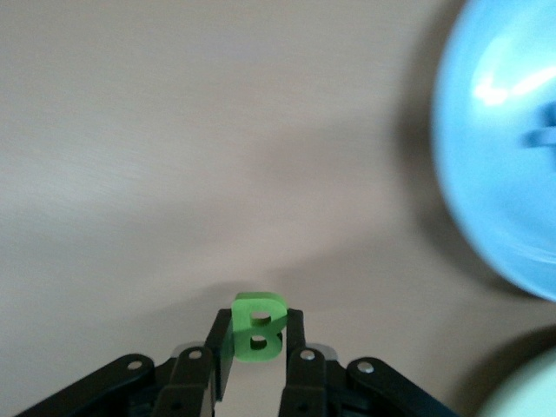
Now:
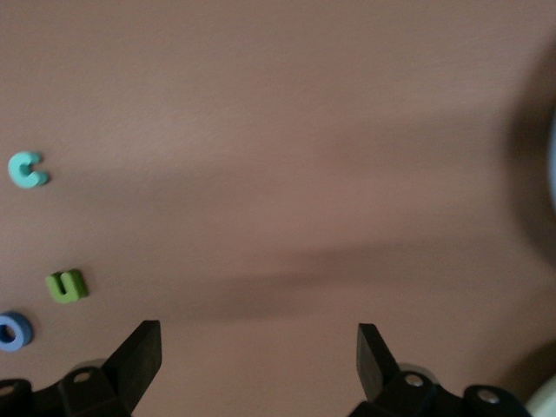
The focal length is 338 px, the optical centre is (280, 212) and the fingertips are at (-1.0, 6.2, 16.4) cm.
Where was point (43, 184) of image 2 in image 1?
out of view
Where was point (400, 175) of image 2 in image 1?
[323, 191]
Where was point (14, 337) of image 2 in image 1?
out of view
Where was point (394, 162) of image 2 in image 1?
[315, 177]
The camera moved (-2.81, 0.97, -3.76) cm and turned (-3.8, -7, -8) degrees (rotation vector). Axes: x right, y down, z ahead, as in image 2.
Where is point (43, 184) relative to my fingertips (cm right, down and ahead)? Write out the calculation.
Same point in image 1: out of view, so can't triangulate
Estimated depth ≈ 25.2 cm
Right of the camera ≈ -18.0 cm
Down from the camera ≈ -2.1 cm
From the fingertips = (right, down, depth) − fingertips = (-18.0, -2.1, 25.2) − (-1.0, 6.2, 16.4) = (-17.0, -8.3, 8.8) cm
Between the fingers? no
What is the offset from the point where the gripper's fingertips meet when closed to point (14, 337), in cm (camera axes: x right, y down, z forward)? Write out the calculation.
Same point in image 1: out of view, so can't triangulate
Estimated depth ≈ 28.4 cm
Right of the camera ≈ -22.6 cm
Down from the camera ≈ 10.6 cm
From the fingertips = (right, down, depth) − fingertips = (-22.6, 10.6, 28.4) − (-1.0, 6.2, 16.4) = (-21.6, 4.4, 12.0) cm
Between the fingers? no
